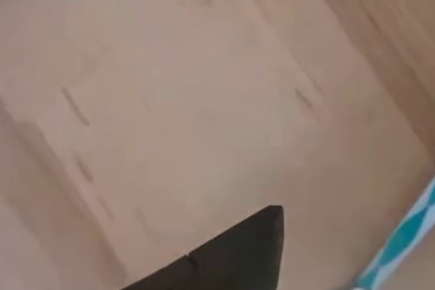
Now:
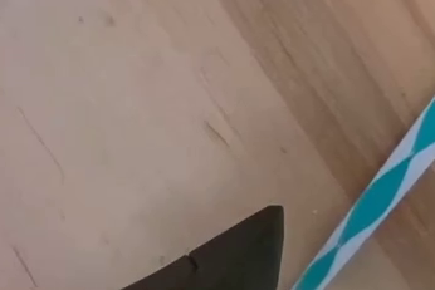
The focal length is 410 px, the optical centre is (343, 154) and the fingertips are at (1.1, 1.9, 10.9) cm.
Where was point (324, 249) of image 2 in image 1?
[414, 208]
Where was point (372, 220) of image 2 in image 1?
out of view
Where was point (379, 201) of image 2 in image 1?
out of view
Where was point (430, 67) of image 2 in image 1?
out of view
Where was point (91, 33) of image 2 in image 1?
[192, 15]
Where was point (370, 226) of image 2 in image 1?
out of view
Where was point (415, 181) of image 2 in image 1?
out of view
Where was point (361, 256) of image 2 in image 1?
out of view
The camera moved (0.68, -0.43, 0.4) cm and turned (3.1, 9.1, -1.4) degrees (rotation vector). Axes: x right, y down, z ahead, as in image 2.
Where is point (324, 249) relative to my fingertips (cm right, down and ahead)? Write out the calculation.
Match in image 1: (414, 208)
Lens distortion: small
Without the rotation = (414, 208) rotated by (-3.1, -9.1, 1.4) degrees = (347, 231)
Parallax in x = 347 - 324 = 23 px
Pixels from centre = 347 - 343 = 4 px
Depth = (focal length · move right - pixels from centre · move ahead) / parallax = (410 · 0.68 - 4 · 0.4) / 23 = (278.8 - 1.6) / 23 = 277.2 / 23 = 12.1 cm
Right of the camera = (x - centre x) · depth / focal length = (324 - 343) · 12.1 / 410 = -0.6 cm
Down from the camera = (y - centre y) · depth / focal length = (249 - 154) · 12.1 / 410 = 2.8 cm
From the fingertips = (right, down, depth) - fingertips = (-0.6, 2.8, 12.1) - (1.1, 1.9, 10.9) = (-1.7, 0.9, 1.2) cm
Between the fingers? maybe
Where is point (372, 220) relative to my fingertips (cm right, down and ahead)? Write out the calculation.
Match in image 1: out of view, so can't triangulate
Estimated depth ≈ 12.1 cm
Right of the camera = (x - centre x) · depth / focal length = (372 - 343) · 12.1 / 410 = 0.9 cm
Down from the camera = (y - centre y) · depth / focal length = (220 - 154) · 12.1 / 410 = 1.9 cm
From the fingertips = (right, down, depth) - fingertips = (0.9, 1.9, 12.1) - (1.1, 1.9, 10.9) = (-0.2, 0.0, 1.2) cm
Between the fingers? maybe
